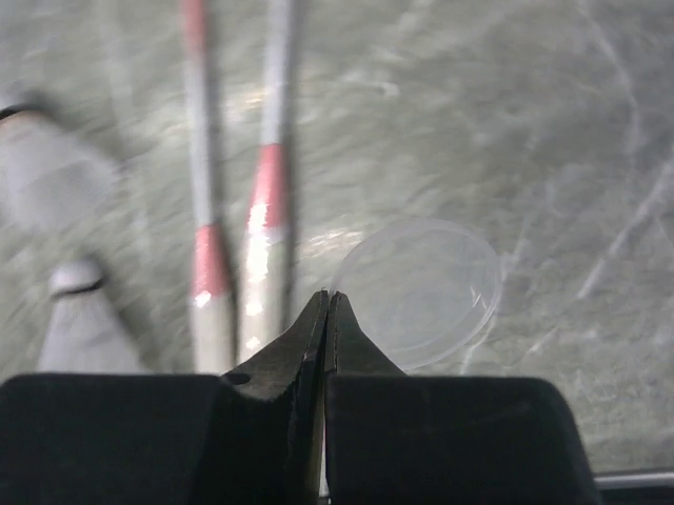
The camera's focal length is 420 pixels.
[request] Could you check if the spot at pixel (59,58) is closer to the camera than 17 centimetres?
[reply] no
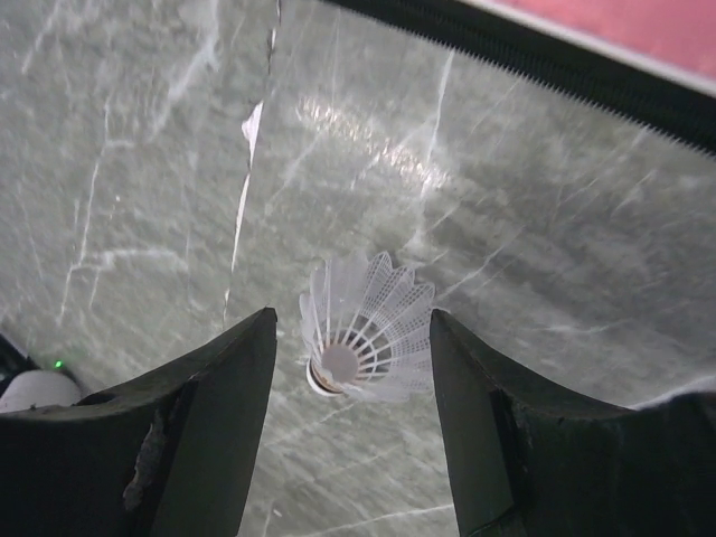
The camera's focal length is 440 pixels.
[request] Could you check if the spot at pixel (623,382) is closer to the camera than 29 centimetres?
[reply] yes
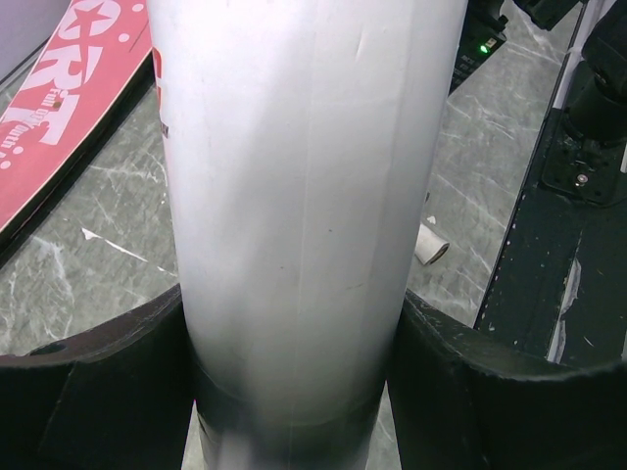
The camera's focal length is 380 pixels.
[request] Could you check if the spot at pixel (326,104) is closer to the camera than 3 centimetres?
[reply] no
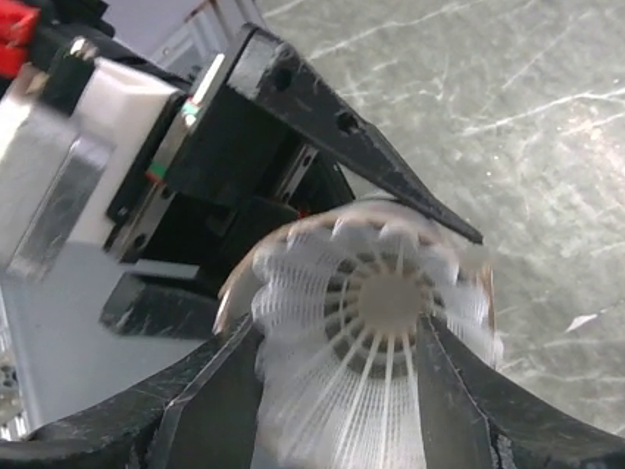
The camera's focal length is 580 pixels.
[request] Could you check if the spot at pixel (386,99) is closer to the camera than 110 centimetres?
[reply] yes
